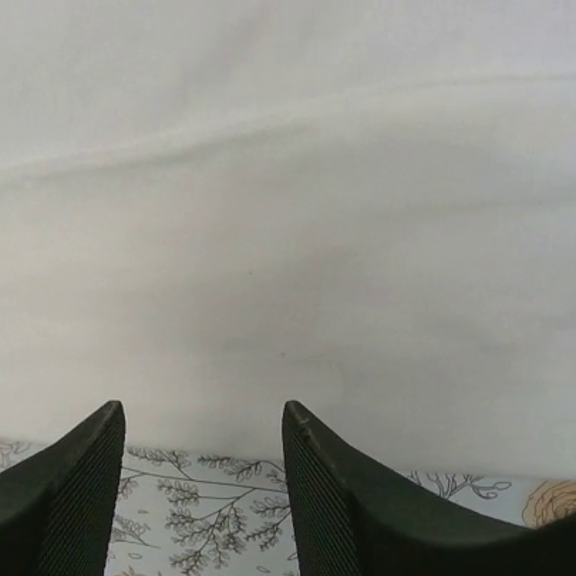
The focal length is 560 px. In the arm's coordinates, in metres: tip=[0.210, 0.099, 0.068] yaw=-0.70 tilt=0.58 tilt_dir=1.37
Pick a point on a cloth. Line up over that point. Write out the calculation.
Cloth: at (204, 212)
Where the gripper would land: (251, 339)
Gap right in the picture ≈ -0.018 m
Gap up in the picture ≈ 0.044 m
Picture right, in the arm's axes = (cos(yaw), sin(yaw)) = (cos(-0.70), sin(-0.70)) = (0.765, -0.644)
Picture up, in the arm's axes = (-sin(yaw), cos(yaw)) = (0.644, 0.765)
Move = gap right · picture right + gap up · picture up = -0.018 · (0.765, -0.644) + 0.044 · (0.644, 0.765) = (0.015, 0.045) m
Target = tip + move = (0.210, 0.099) + (0.015, 0.045) = (0.225, 0.144) m
Distance to move = √(0.015² + 0.045²) = 0.047 m
Already lined up (within 0.02 m)? 0.047 ≥ 0.02, so no
